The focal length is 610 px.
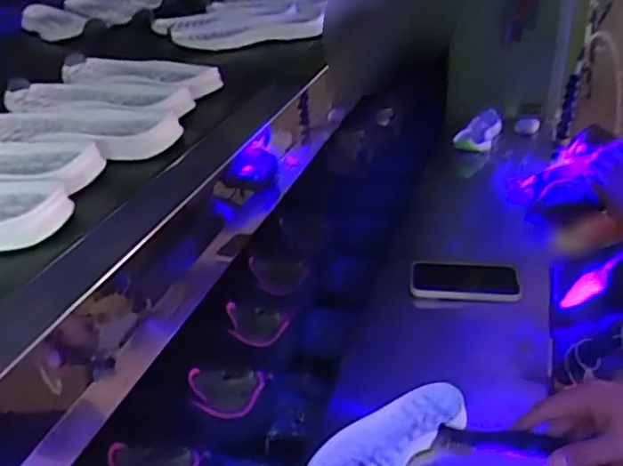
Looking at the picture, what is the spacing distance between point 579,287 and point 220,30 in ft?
2.842

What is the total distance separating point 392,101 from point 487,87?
289mm

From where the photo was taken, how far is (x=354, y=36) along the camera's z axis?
43.14 inches

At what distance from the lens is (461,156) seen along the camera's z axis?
1.300 metres

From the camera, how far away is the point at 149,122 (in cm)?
56.2

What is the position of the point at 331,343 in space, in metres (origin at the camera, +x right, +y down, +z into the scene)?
(0.030, 0.166, 0.920)

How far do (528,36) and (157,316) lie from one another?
3.500ft

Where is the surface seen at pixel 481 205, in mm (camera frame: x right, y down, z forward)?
(345, -55, 1241)

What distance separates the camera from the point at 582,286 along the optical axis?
124.0 centimetres

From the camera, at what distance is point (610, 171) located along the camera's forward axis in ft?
3.361

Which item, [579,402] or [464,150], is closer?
[579,402]

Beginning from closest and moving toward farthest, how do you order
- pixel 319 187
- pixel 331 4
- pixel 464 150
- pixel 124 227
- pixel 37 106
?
1. pixel 124 227
2. pixel 37 106
3. pixel 331 4
4. pixel 319 187
5. pixel 464 150

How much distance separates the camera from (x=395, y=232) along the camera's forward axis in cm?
118.4

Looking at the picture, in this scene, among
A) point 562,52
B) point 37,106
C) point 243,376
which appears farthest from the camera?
point 562,52

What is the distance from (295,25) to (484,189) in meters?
0.579

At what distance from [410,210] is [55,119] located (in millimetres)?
780

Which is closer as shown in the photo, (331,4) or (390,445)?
(390,445)

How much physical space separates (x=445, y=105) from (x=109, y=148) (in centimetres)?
109.5

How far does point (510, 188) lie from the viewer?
3.893 feet

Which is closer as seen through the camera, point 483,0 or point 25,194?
point 25,194

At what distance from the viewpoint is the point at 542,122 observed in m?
1.408

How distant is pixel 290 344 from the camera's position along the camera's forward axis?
846 mm

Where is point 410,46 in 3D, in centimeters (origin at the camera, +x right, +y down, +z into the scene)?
(20.9, -39.2, 128.9)
